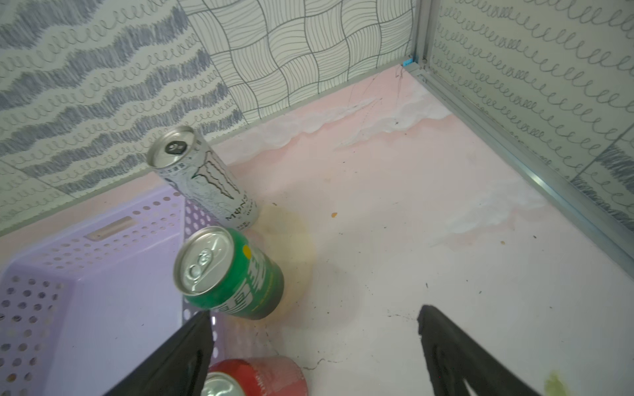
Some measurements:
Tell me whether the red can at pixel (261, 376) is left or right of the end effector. Left
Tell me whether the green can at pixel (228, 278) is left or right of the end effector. Left
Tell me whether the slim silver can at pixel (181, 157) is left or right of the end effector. Left
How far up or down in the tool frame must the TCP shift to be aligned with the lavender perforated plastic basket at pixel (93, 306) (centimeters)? Down by 18.9 cm
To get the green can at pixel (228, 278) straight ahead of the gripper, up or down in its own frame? Down
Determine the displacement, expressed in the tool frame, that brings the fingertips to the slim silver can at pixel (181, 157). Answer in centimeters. Left by 12.8 cm; up by 2.2 cm; forward by 14.0 cm
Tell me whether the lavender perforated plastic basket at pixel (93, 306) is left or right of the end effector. Left
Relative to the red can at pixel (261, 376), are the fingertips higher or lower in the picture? Higher
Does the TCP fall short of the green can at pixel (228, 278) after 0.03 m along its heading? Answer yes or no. Yes
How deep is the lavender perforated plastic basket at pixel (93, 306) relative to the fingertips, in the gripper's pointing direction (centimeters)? 15.2 cm
